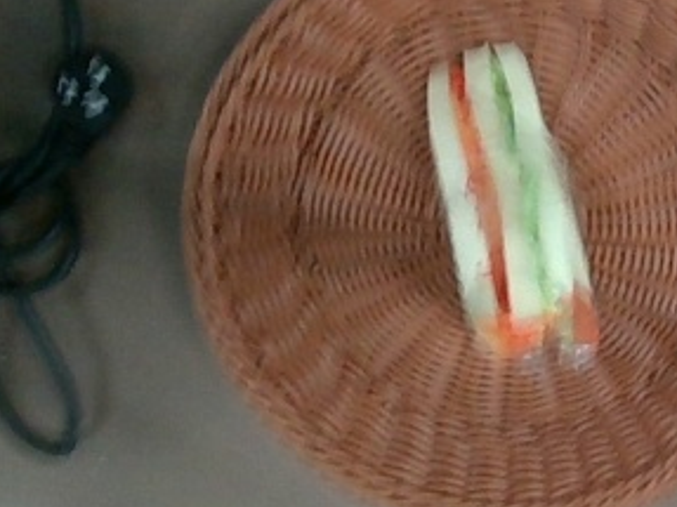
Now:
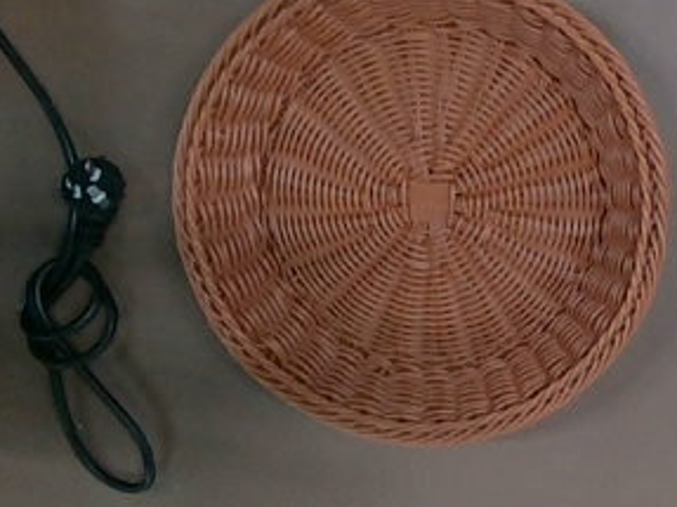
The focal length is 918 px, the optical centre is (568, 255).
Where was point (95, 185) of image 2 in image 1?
[97, 87]
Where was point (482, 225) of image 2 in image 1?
hidden
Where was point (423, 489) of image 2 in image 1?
out of view
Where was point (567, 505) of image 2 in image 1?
out of view
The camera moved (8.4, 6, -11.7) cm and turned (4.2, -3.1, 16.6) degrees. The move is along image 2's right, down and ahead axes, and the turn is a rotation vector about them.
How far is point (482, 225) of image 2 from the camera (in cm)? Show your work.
Same point in image 1: hidden, so can't triangulate
Depth ~ 58.5 cm
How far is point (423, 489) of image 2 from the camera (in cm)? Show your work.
Same point in image 1: out of view, so can't triangulate
Depth ~ 63.1 cm
